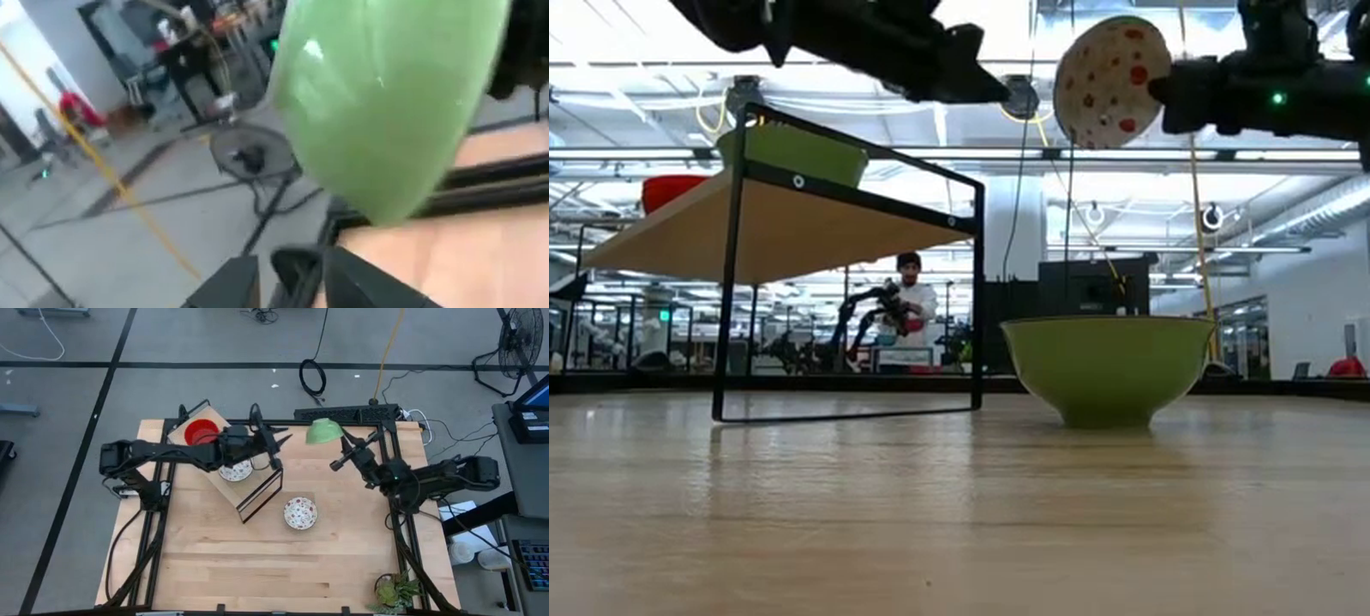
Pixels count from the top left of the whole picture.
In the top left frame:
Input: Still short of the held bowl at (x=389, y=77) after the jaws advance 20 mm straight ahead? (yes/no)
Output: yes
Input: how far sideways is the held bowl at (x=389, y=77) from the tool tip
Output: right by 3.3 cm
